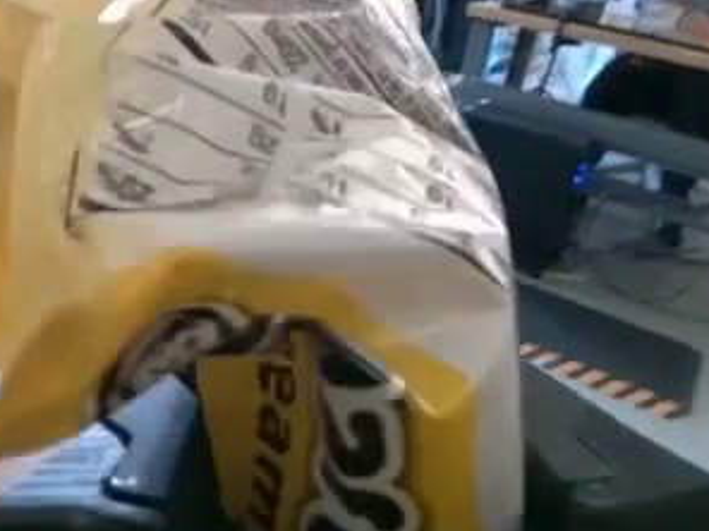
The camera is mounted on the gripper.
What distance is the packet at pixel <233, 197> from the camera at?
Approx. 6.5 centimetres.
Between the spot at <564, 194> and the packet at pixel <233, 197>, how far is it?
Approx. 294.9 centimetres.
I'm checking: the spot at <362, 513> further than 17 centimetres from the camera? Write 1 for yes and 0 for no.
0
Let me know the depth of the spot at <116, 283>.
Approx. 5.9 centimetres.
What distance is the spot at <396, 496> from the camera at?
Approx. 6.8 centimetres.
